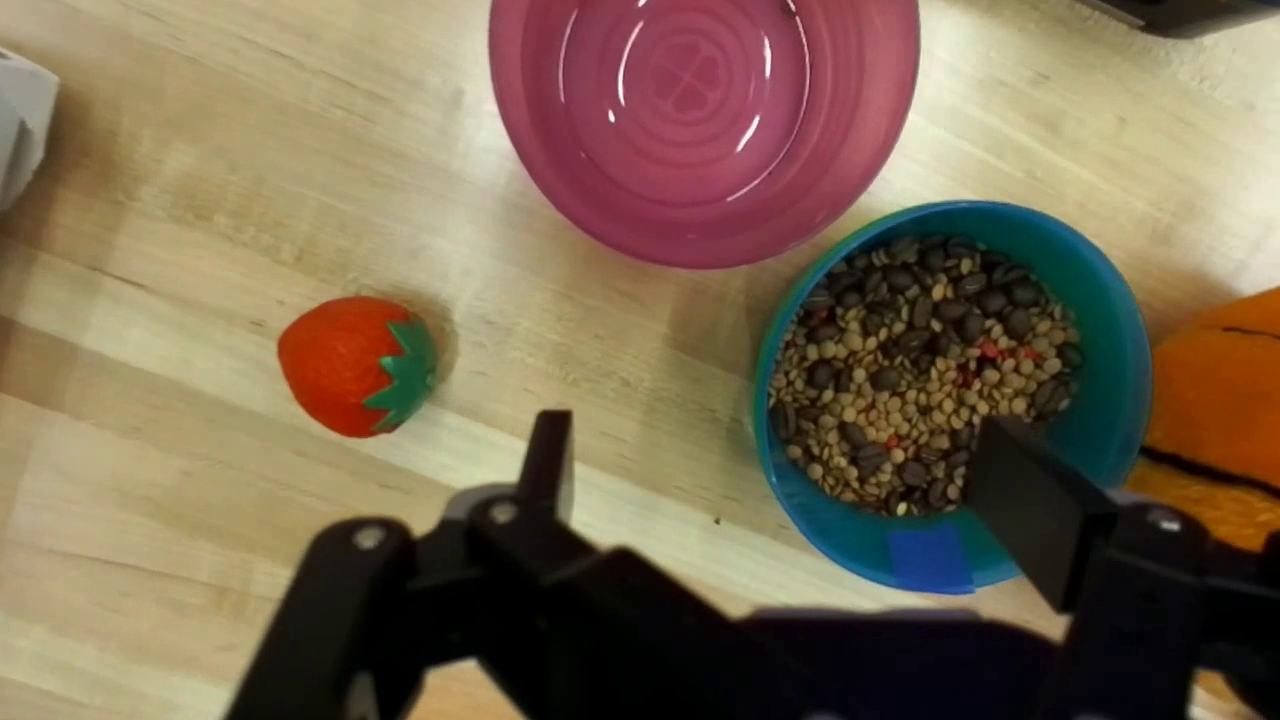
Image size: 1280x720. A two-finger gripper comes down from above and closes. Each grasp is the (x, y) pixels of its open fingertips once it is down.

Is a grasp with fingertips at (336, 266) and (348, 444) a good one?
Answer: Yes

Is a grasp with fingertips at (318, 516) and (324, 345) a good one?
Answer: No

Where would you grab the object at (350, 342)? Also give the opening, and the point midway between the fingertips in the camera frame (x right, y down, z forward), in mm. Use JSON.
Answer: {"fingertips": [[311, 271], [425, 445]], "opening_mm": 69, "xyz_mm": [-91, 0, 246]}

